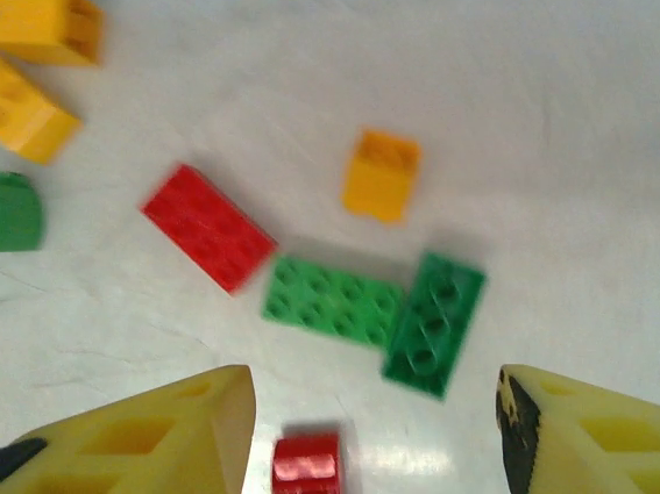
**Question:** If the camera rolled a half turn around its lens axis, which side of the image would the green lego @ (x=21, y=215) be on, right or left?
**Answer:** right

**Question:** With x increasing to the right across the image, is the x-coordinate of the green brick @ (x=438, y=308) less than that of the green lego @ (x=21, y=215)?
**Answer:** no

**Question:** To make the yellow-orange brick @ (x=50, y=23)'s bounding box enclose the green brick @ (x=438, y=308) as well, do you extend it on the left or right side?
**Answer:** right

